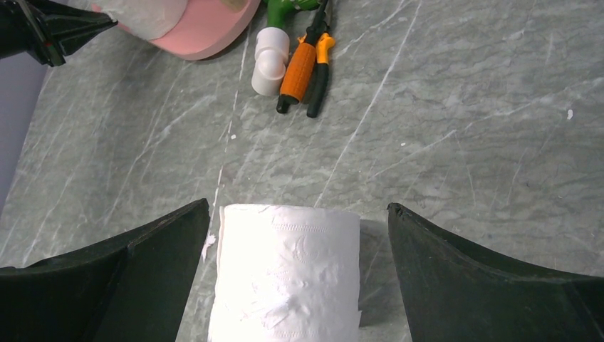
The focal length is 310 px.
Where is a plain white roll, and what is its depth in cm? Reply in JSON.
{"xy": [285, 299], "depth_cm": 19.7}
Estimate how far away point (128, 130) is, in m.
0.471
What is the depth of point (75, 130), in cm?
53.4
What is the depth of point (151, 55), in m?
0.489
